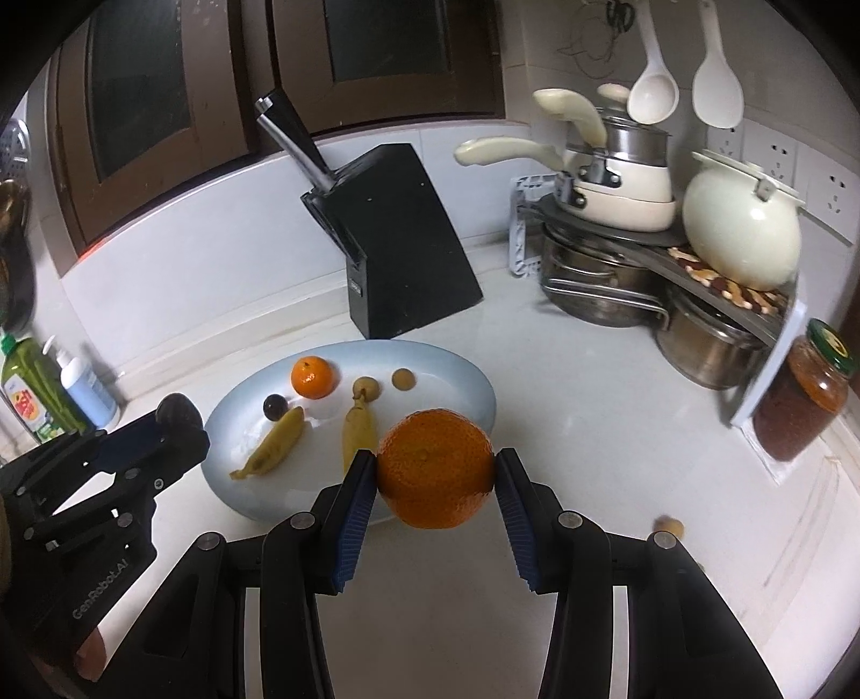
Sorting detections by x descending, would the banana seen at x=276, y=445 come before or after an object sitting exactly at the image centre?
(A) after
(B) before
(A)
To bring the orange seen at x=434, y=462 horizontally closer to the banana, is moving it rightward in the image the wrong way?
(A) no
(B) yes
(B)
